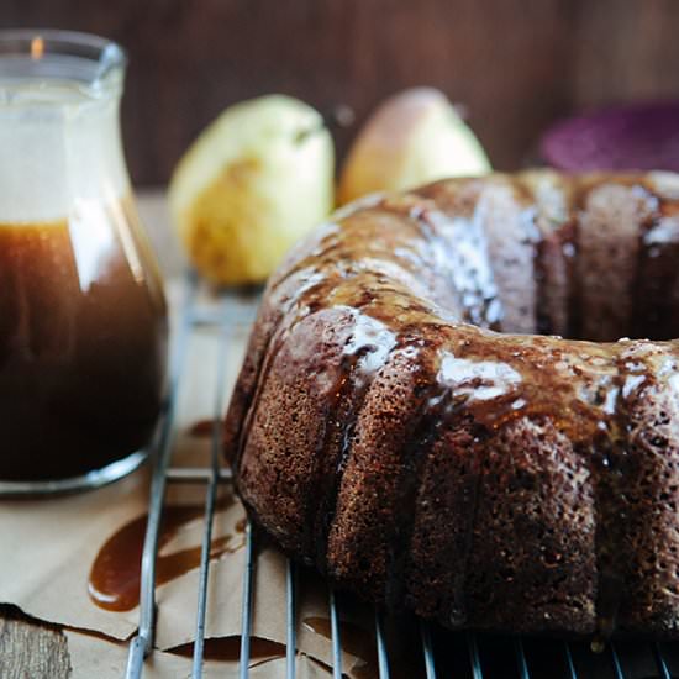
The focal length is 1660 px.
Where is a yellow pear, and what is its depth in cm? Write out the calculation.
Position in the image: (252, 187)
Edge pixels: (200, 270), (304, 105)
Span in pixels = sqrt((304 - 200)^2 + (270 - 105)^2) = 195 px
Actual span: about 8.3 cm
Depth = focal length * actual span / span in pixels = 1660 * 8.3 / 195 = 70.7 cm
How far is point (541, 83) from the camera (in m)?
0.896
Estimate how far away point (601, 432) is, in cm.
46.3
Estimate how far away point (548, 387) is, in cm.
46.6
